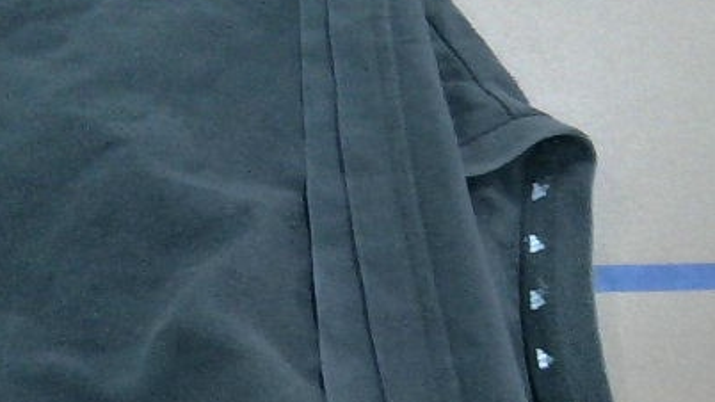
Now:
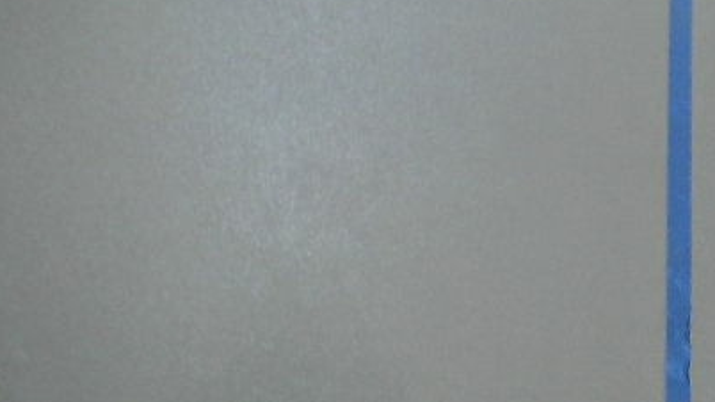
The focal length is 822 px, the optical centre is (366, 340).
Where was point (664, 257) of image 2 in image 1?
out of view
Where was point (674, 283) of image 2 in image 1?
out of view
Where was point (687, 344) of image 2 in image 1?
out of view
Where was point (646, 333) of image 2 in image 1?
out of view
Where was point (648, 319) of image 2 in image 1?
out of view
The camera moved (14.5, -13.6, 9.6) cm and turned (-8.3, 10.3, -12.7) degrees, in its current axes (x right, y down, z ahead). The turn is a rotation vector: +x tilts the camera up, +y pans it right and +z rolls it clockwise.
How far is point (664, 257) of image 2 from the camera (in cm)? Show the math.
Match in image 1: out of view, so can't triangulate
Depth ≈ 28.4 cm
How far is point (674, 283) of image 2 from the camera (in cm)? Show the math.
Match in image 1: out of view, so can't triangulate
Depth ≈ 28.3 cm
